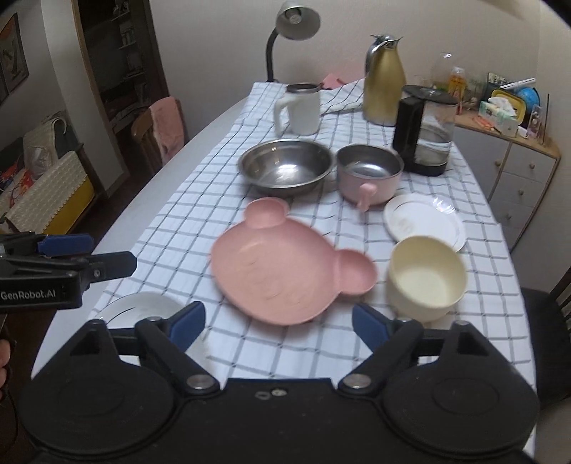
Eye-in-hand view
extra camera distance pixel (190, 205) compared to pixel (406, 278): 16.2cm
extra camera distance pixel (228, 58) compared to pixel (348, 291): 67.9cm
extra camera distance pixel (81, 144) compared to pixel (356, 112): 71.3cm
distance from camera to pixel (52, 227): 132.3cm
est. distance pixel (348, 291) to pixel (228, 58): 119.3cm
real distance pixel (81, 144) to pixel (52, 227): 67.2cm
